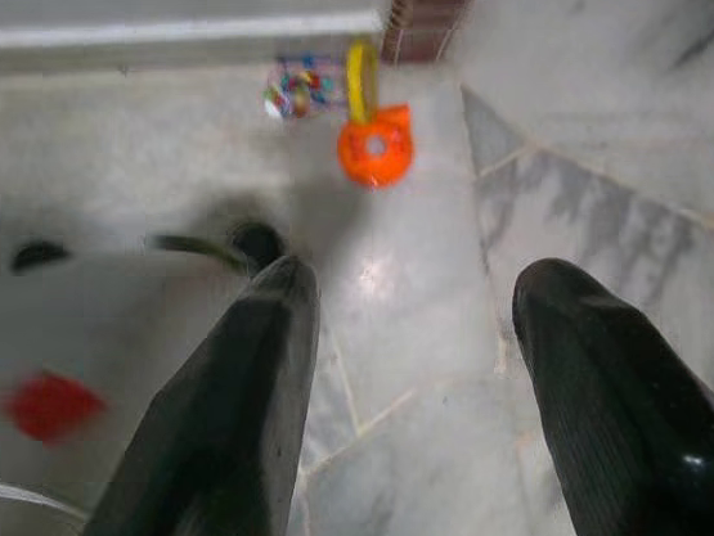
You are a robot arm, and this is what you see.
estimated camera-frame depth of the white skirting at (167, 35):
0.526 meters
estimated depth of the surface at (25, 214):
0.632 meters
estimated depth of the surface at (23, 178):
0.626 meters
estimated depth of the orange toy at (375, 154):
0.611 meters
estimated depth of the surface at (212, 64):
0.603 meters
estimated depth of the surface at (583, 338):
0.071 meters
